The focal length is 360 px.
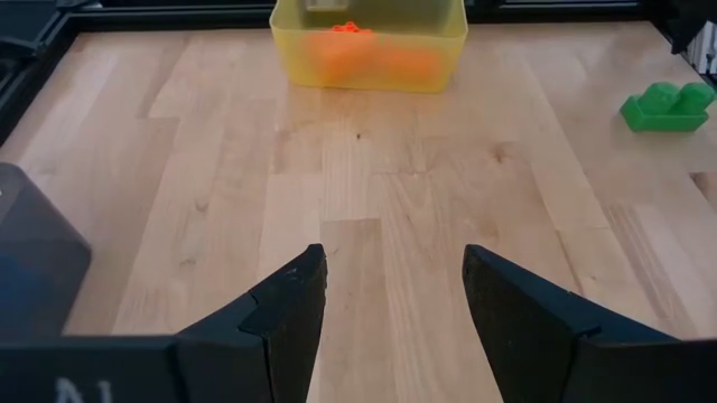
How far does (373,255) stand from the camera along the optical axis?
27.4 centimetres

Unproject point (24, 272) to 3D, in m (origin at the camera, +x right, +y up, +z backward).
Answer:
(-0.196, -0.039, -0.209)

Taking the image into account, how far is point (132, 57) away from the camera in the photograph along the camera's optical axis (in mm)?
408

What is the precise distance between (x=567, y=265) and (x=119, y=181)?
0.37 meters

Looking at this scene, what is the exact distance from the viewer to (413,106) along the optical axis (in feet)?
1.20

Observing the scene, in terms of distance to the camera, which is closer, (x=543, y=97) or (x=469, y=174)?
(x=469, y=174)

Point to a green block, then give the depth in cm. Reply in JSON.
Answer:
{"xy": [669, 105], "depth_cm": 33.2}

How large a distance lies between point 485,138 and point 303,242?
0.647ft

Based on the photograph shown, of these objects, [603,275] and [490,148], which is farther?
[490,148]

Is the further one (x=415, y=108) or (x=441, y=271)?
(x=415, y=108)

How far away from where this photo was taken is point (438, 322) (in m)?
0.25

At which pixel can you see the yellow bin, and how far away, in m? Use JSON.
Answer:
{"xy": [368, 41], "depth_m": 0.329}

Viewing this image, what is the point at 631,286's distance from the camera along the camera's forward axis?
10.30 inches

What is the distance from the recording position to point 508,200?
0.30m

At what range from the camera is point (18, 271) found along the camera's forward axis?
8.04 inches

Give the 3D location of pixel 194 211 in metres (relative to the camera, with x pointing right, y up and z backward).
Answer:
(-0.136, -0.005, -0.295)

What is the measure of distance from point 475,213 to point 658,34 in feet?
1.26

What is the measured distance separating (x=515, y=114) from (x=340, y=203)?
203 millimetres

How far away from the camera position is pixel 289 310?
0.07 meters
